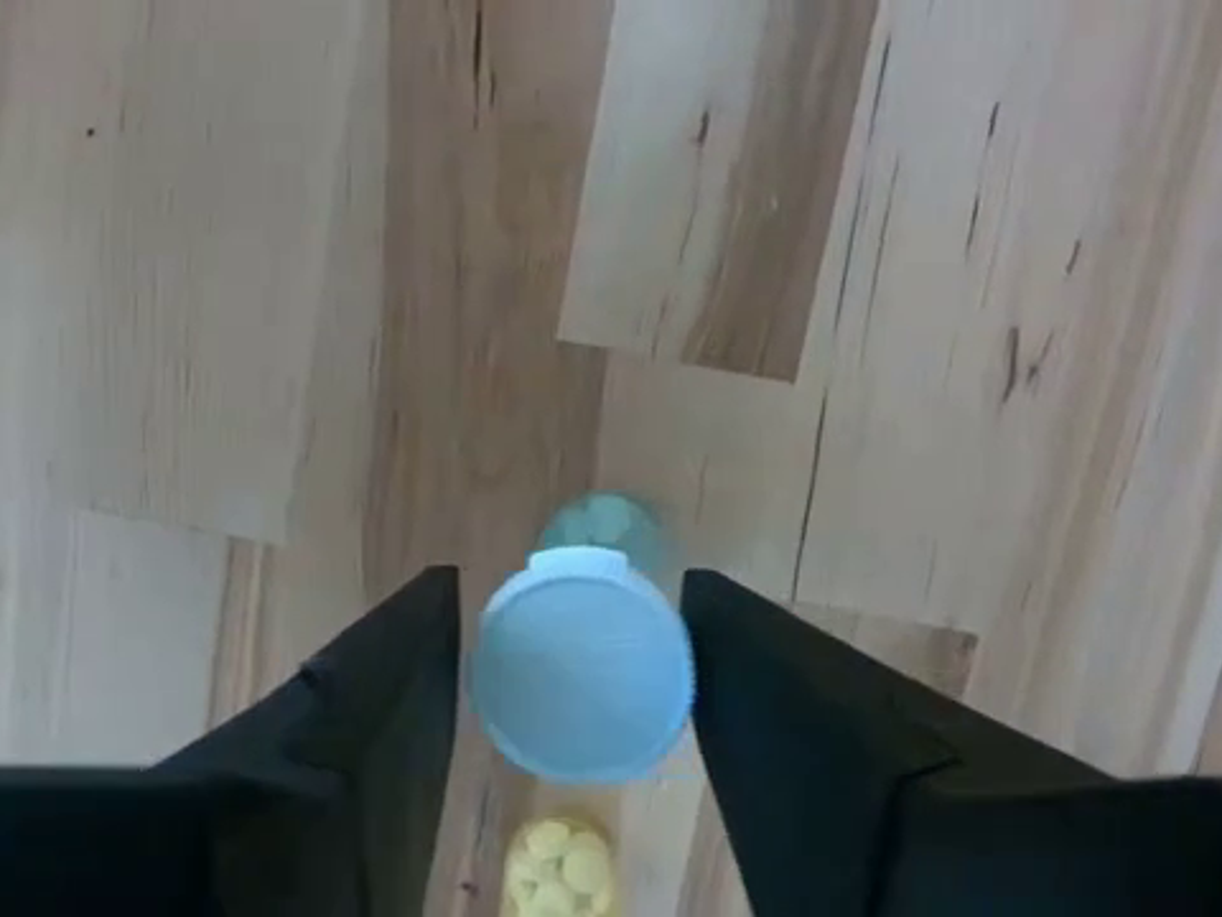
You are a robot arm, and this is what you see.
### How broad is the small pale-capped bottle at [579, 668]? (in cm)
Close to 2.5 centimeters.

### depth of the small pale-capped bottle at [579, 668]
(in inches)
3.7 inches.

